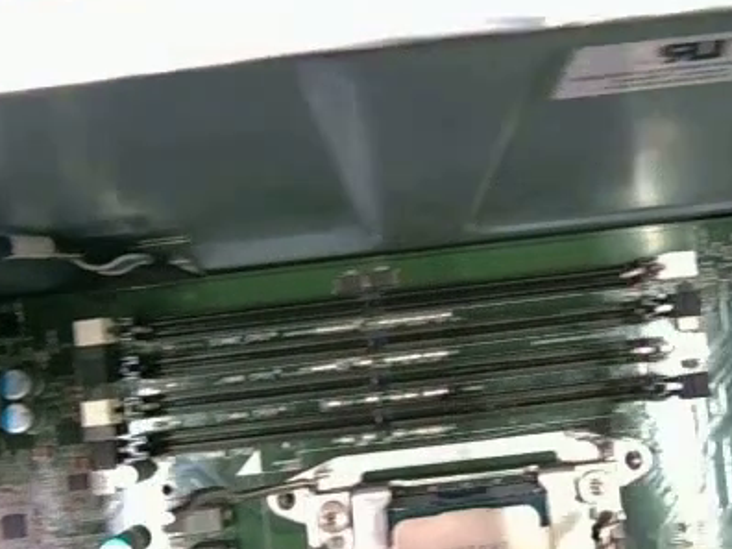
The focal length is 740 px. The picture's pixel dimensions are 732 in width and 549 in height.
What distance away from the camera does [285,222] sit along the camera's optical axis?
0.169 metres

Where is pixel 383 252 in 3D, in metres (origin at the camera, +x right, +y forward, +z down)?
(0.005, 0.203, -0.006)

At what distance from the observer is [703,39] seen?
0.282ft

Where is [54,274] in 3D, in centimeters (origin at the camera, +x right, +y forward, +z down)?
(-7.9, 19.1, 0.0)

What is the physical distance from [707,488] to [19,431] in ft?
0.613

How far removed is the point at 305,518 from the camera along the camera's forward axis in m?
0.195

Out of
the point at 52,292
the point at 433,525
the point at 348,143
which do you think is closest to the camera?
the point at 348,143

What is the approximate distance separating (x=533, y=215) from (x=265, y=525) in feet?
0.359

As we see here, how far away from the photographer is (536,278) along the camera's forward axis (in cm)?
19.9

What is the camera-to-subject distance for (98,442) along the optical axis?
0.186m

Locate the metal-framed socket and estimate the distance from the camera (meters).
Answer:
[333,527], 0.190 meters

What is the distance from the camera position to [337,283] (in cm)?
20.4

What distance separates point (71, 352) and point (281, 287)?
0.201 feet

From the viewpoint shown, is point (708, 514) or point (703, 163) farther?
point (708, 514)

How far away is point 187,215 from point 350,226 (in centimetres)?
3.9

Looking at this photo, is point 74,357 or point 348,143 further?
point 74,357

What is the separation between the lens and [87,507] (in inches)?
7.89

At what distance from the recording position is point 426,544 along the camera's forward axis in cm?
18.6
